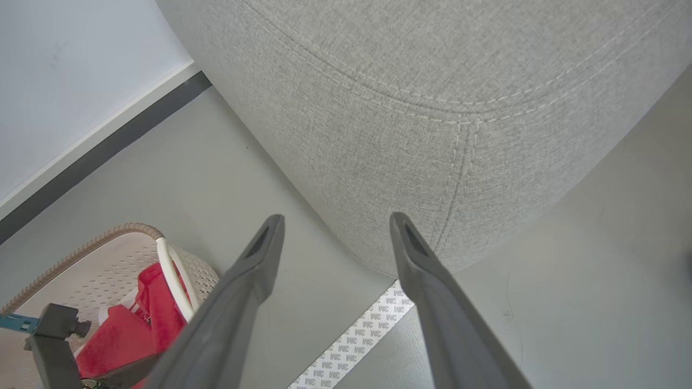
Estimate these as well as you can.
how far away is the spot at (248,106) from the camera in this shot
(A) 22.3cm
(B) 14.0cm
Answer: (A)
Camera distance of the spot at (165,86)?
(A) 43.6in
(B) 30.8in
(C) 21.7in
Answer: (C)
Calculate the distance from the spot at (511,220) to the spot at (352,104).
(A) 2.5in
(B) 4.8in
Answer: (B)
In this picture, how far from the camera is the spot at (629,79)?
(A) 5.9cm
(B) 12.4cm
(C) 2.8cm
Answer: (B)
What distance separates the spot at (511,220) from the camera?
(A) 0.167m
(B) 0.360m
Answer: (A)
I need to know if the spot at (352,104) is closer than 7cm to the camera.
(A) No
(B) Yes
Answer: (A)
